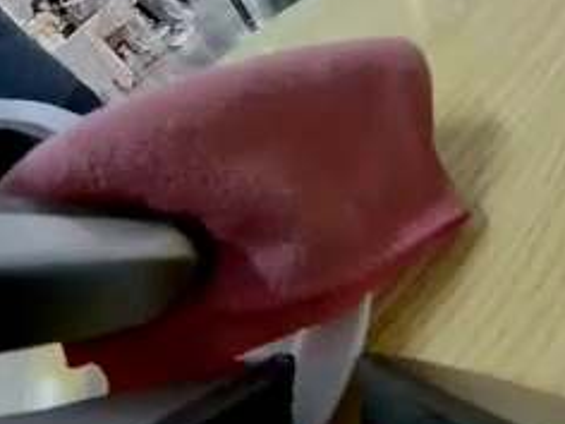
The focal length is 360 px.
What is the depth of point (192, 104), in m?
0.087
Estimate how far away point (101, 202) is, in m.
0.082
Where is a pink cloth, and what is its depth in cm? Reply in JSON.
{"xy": [302, 156], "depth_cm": 10.3}
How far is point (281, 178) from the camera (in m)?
0.099
